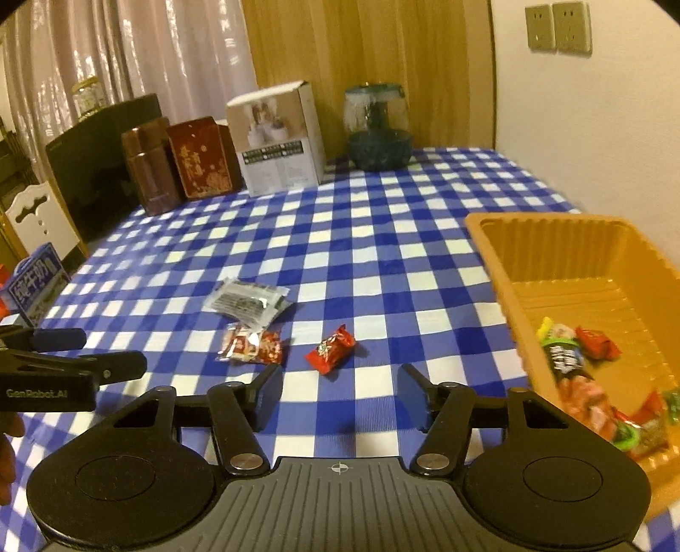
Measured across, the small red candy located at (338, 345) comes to 2 centimeters.
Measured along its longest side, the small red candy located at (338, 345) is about 4 centimeters.
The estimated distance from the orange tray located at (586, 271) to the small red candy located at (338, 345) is 27 centimeters.
